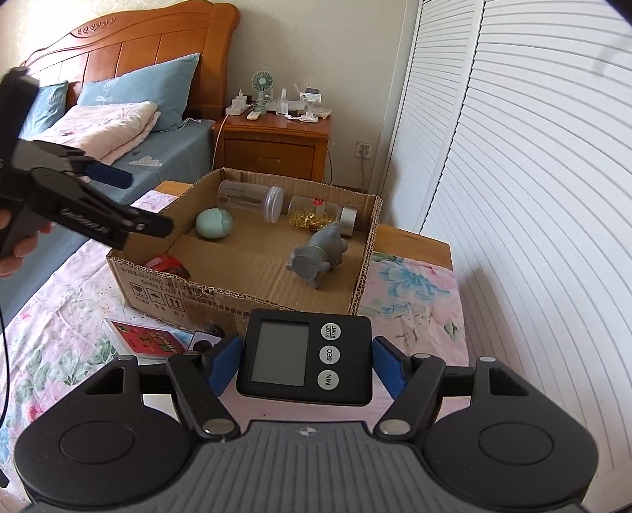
what depth is the bed near (118, 129) at
Measure in mm. Reply in plain English.
Looks like 813 mm.
For the black digital timer near (305, 357) and the wooden nightstand near (274, 144), which is farther from the camera? Reply in plain English.
The more distant is the wooden nightstand.
Tell me the distance from the camera to the red toy near (168, 264). Measure in mm. Reply in plain English.
It's about 301 mm away.
Tell me how far into the scene the grey figurine near (320, 255) sits, measured from the camera. Measure in mm. Reply in plain English.
The grey figurine near (320, 255) sits about 318 mm away.
What's the camera's distance to the mint oval case near (213, 224) (mm)? Reply in plain English.
Roughly 378 mm.
Camera-to-point (361, 57) range (mm)? Reply in plain English.
1207 mm or so.
how far away is point (421, 44) from the camera in this shot
Measure in mm. Reply in plain English.
972 mm.
